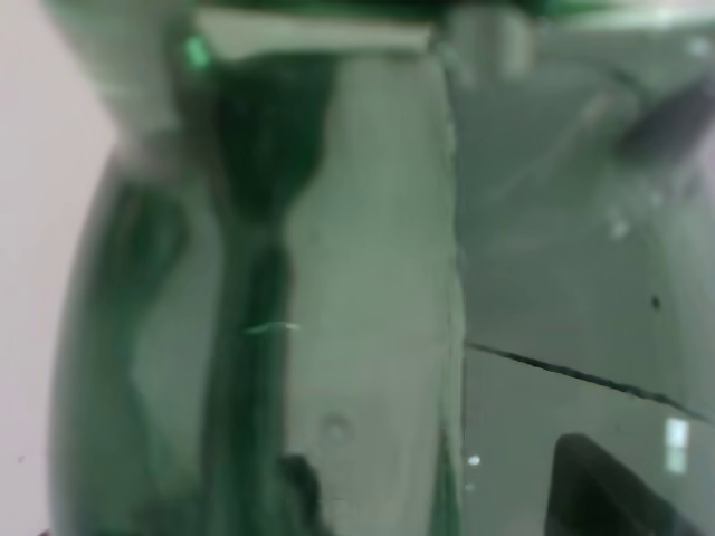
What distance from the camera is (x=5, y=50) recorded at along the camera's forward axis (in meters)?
0.174

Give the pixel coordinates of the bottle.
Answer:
(280, 290)

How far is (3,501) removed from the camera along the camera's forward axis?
0.204m

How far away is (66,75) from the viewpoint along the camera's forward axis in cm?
19.0
